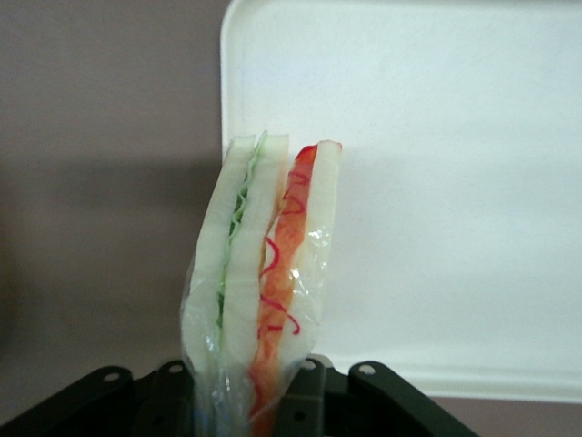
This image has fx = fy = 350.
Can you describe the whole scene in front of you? I see a sandwich in clear wrapping at my black gripper, with white bread and green and red layers. Behind it is a white tray with rounded corners, resting on a plain greyish-brown surface.
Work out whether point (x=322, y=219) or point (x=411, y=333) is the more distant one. point (x=411, y=333)
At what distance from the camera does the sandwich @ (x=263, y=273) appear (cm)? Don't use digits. twelve centimetres
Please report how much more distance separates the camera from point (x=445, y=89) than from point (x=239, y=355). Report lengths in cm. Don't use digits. eleven centimetres
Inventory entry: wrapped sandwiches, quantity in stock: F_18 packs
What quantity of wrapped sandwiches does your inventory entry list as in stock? The entry lists F_18 packs in stock.
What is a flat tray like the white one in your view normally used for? It is normally used for holding or carrying food and other items.
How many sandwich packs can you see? I can see one sandwich pack.
